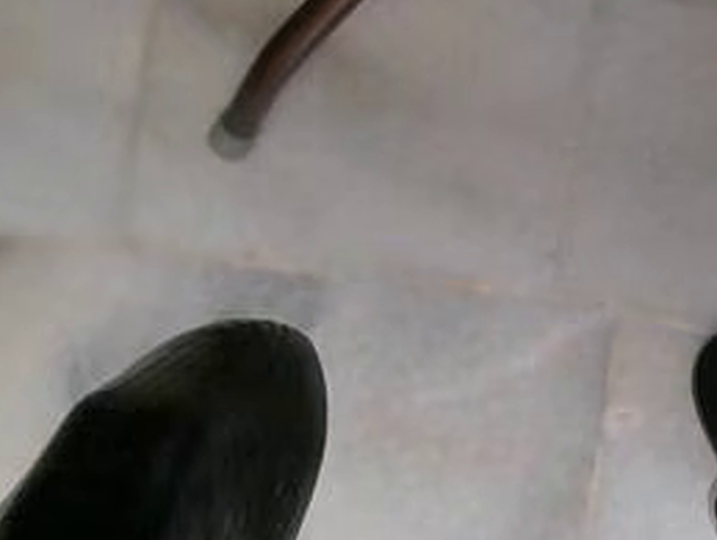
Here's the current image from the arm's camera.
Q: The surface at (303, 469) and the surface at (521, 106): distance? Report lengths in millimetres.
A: 566 mm
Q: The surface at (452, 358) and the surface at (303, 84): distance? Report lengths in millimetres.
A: 187 mm
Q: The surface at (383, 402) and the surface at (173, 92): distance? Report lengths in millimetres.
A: 230 mm
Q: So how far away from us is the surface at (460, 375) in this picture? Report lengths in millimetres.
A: 659 mm
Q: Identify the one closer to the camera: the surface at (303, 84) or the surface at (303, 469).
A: the surface at (303, 469)
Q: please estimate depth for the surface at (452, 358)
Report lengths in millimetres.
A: 661 mm
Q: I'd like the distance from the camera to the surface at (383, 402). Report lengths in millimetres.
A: 674 mm
